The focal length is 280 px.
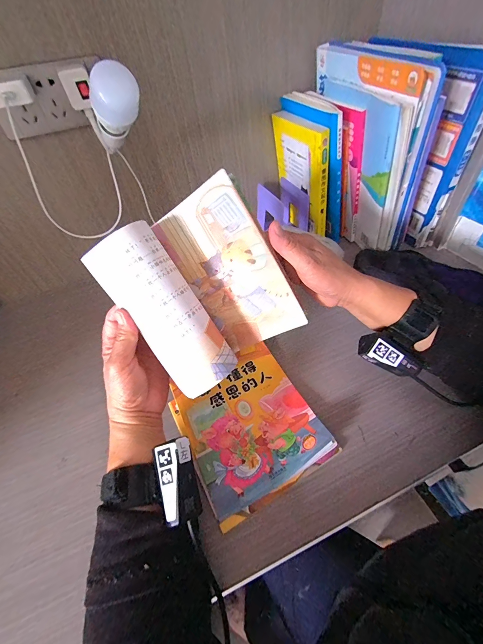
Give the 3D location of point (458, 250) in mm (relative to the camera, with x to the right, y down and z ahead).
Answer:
(409, -135, 533)

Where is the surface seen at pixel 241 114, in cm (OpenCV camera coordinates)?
(0.0, -38.3, 52.0)

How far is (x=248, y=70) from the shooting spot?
1.574 feet

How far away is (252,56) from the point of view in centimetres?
47.2

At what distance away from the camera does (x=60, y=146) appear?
44.3cm

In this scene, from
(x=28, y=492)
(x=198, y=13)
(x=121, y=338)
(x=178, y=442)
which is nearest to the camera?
(x=178, y=442)

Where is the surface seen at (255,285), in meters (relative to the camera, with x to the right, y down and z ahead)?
(0.016, -0.042, 0.335)

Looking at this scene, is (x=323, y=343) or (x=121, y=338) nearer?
(x=121, y=338)

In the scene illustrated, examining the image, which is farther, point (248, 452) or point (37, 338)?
point (37, 338)

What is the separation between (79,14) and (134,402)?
0.50 m

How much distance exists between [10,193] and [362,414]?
63.1cm

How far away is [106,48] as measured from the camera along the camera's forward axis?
0.40m

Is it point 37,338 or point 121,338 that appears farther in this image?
point 37,338

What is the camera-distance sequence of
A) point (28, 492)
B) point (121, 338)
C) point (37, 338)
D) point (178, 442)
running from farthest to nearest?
point (37, 338) > point (28, 492) > point (121, 338) > point (178, 442)

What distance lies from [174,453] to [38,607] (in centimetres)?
20.0

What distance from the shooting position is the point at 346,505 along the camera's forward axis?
11.75 inches

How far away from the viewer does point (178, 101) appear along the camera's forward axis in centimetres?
46.9

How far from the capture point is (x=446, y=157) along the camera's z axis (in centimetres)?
44.2

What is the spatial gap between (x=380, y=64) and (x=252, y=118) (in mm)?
229

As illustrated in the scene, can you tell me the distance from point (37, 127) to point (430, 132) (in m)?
0.57

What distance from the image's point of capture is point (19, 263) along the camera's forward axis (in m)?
0.54

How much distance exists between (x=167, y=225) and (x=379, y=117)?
33.0 cm

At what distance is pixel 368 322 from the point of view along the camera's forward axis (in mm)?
353
